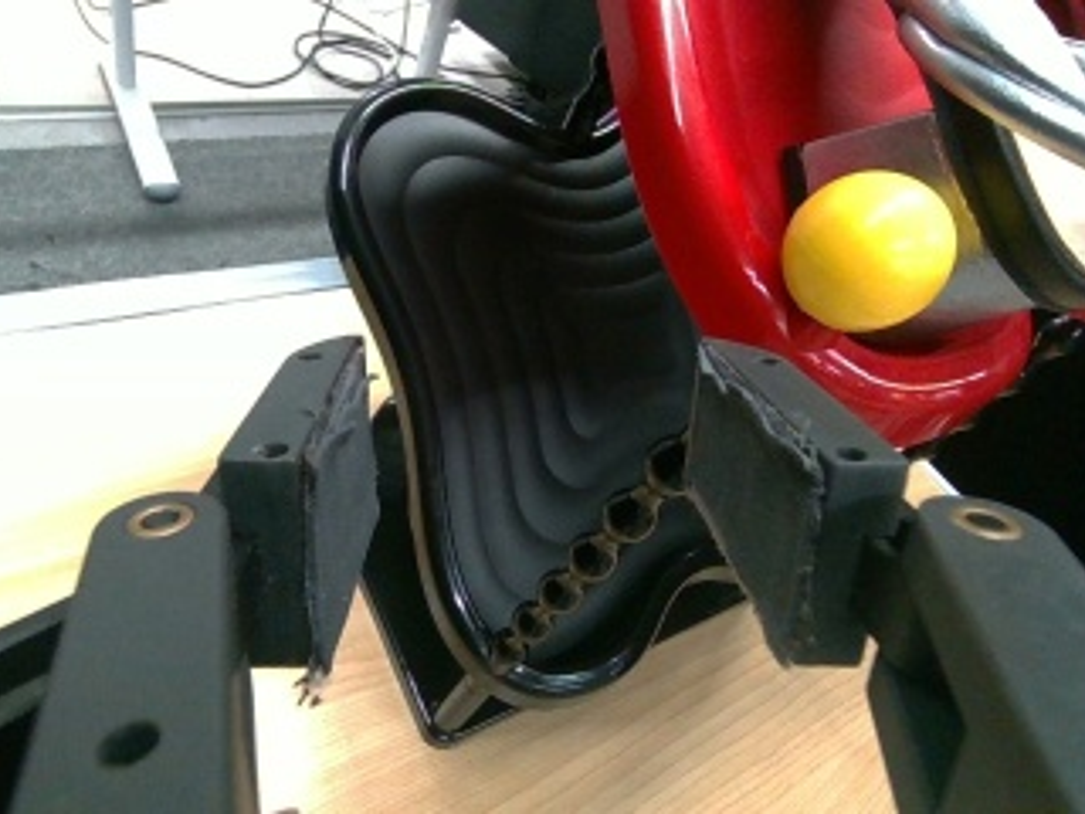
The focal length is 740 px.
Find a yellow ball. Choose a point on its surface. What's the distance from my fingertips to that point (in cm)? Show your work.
Where the fingertips would meet: at (550, 420), depth: about 11.2 cm
Yellow ball: at (873, 239), depth: about 13.9 cm
Ahead = object depth - fingertip depth = 13.9 - 11.2 = 2.7 cm
Right of the fingertips: about 6.4 cm
Down from the fingertips: about -3.4 cm
Distance = sqrt(ahead^2 + right^2 + down^2) = sqrt(2.7^2 + 6.4^2 + (-3.4)^2) = 7.7 cm
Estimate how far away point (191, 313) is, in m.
0.515
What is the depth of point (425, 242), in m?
0.352
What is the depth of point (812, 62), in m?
0.195
